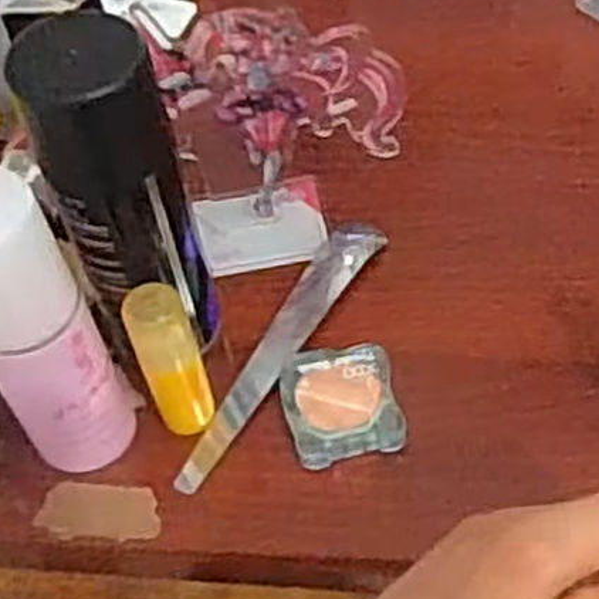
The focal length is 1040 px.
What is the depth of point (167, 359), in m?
0.367
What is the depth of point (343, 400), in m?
0.398
